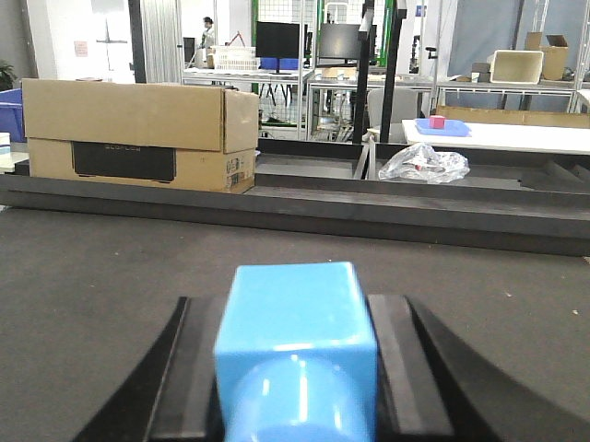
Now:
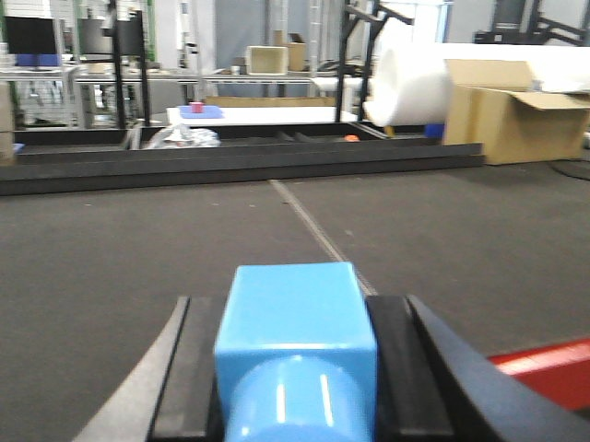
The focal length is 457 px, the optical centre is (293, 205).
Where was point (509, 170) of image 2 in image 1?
out of view
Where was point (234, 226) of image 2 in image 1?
[513, 315]
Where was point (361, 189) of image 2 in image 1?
out of view
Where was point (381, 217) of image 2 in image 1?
out of view
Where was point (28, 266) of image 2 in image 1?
hidden
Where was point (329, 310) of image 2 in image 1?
moved
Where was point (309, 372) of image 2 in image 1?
moved
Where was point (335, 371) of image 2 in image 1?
moved
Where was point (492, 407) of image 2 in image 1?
on the gripper
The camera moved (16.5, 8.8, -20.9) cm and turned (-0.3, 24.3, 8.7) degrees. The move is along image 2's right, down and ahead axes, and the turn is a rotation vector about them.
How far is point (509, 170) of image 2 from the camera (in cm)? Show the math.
Match in image 1: out of view, so can't triangulate
Depth by eye ≈ 151.1 cm
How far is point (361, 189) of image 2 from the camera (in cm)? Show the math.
Match in image 1: out of view, so can't triangulate
Depth by eye ≈ 133.2 cm
